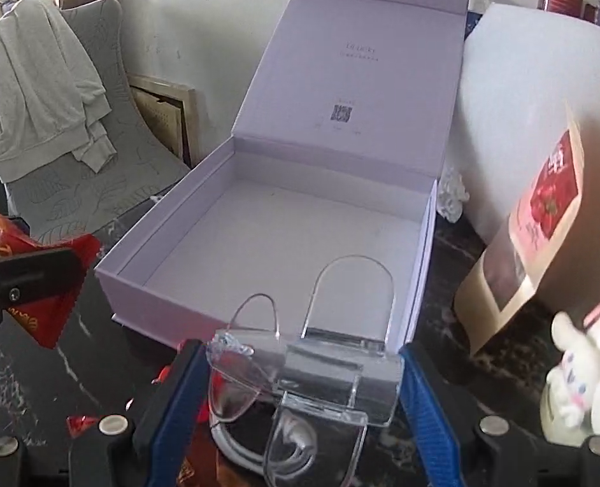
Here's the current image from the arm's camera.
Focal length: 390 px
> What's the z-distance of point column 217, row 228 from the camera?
37.6cm
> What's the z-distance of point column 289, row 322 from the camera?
29.9cm
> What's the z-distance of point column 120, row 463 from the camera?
6.4cm
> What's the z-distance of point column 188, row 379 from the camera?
9.6cm
